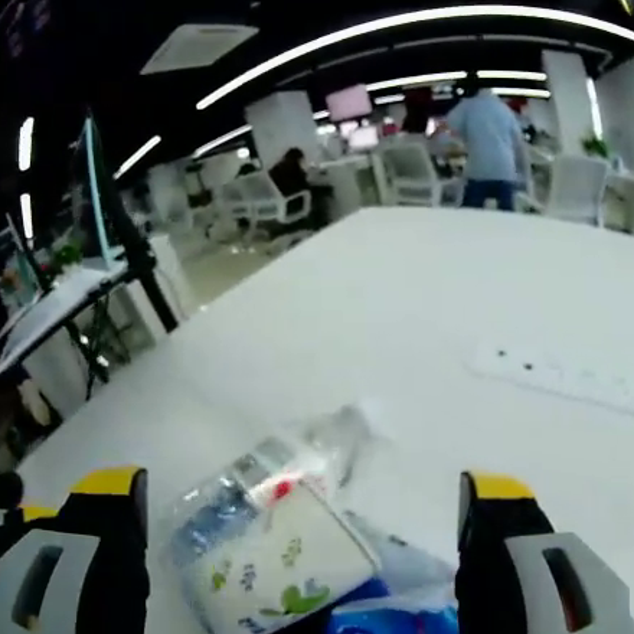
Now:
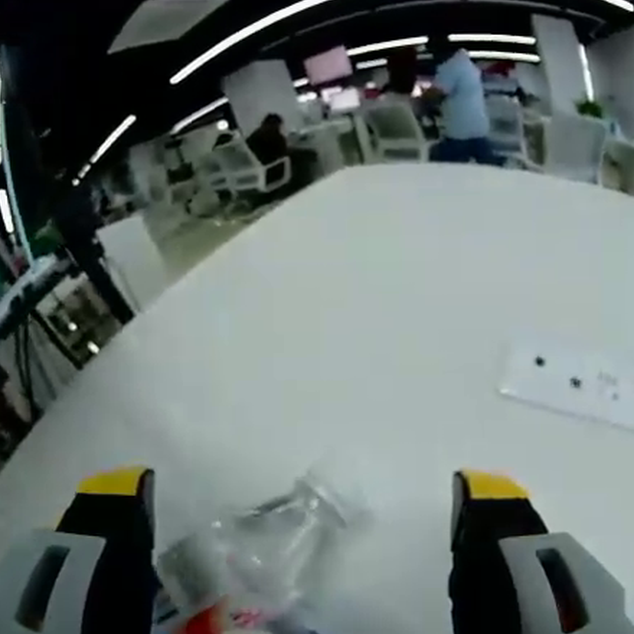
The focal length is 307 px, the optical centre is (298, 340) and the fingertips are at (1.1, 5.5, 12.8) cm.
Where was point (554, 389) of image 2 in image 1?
[522, 376]
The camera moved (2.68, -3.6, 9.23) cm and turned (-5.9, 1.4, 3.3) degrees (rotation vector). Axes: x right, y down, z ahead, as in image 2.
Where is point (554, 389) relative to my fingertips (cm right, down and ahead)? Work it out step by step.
In image 1: (522, 376)
Lens distortion: too large to triangulate
Depth by eye: about 15.1 cm
Right of the camera: about 17.2 cm
Down from the camera: about 3.3 cm
Offset = (right, down, depth) - fingertips = (17.2, 3.3, 15.1) - (1.1, 5.5, 12.8) = (16.1, -2.2, 2.3) cm
Would the fingertips close on that exact spot? no
